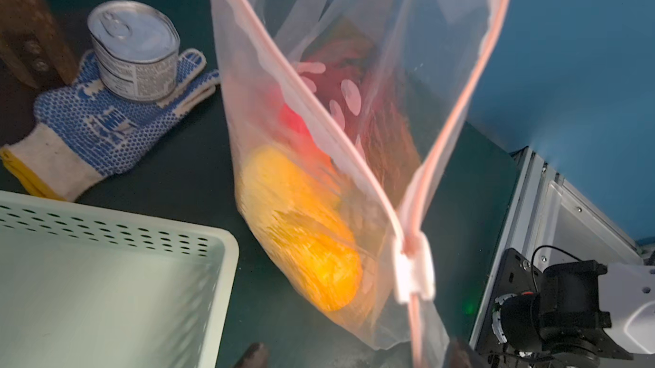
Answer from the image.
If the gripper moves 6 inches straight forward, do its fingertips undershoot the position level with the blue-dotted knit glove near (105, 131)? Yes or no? Yes
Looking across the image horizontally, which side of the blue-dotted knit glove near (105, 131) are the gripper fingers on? Right
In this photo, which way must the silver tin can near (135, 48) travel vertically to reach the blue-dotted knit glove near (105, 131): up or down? Down
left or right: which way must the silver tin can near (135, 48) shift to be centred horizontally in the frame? Right
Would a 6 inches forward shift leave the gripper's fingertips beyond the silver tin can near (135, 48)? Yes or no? No
